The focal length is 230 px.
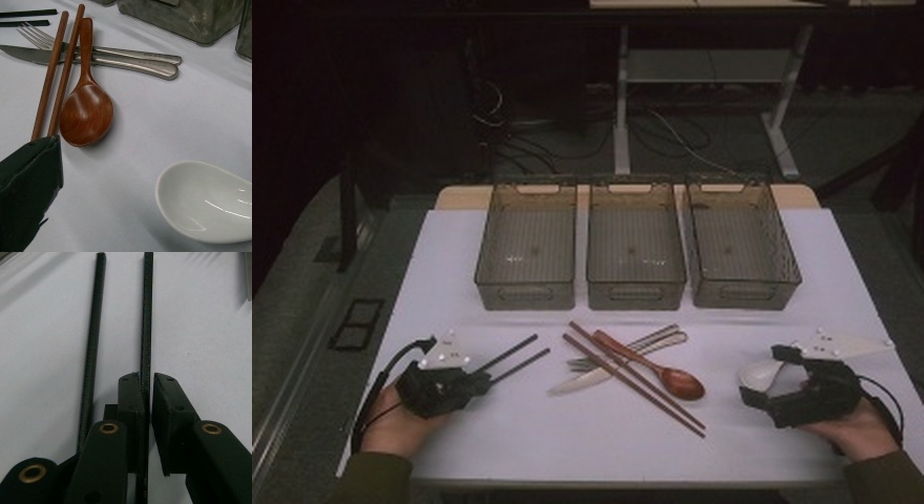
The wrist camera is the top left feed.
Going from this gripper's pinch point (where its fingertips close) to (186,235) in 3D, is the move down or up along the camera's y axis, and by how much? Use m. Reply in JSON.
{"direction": "down", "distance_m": 0.047}

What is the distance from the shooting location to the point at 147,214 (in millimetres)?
131

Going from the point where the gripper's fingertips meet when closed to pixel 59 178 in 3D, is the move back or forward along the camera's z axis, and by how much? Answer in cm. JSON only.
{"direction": "back", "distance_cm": 2.6}

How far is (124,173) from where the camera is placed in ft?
0.497

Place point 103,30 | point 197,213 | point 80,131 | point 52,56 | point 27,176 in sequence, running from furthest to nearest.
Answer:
1. point 103,30
2. point 52,56
3. point 80,131
4. point 197,213
5. point 27,176

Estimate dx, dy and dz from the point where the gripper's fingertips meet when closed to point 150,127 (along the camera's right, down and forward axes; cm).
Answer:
(0.0, -0.5, 6.0)

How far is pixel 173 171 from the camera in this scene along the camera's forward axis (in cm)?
12.4

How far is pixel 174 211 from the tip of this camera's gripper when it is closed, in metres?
0.038

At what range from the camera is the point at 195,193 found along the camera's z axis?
12.3 centimetres

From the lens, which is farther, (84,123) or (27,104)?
(27,104)

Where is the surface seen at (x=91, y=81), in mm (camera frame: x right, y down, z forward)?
(-29, -39, 202)

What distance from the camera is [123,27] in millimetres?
275

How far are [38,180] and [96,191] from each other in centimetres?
8.0

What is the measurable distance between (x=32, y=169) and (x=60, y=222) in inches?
3.37

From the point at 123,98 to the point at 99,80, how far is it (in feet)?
0.125

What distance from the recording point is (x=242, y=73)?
0.608ft

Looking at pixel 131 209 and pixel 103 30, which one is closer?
pixel 131 209

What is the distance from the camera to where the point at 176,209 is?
0.384 ft

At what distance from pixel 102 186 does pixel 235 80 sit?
0.136 m

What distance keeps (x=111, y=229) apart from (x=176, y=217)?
0.039 metres

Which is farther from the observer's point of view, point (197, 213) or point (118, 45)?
point (118, 45)

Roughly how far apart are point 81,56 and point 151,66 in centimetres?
7.2

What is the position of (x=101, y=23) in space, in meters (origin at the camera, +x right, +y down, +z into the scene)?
(-0.031, -0.130, 0.293)

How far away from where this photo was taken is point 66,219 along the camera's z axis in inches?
5.52

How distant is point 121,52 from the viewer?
234mm

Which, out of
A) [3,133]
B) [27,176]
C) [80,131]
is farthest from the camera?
[3,133]

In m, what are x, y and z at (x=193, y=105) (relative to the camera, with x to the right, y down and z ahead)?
(0.053, -0.016, 0.175)
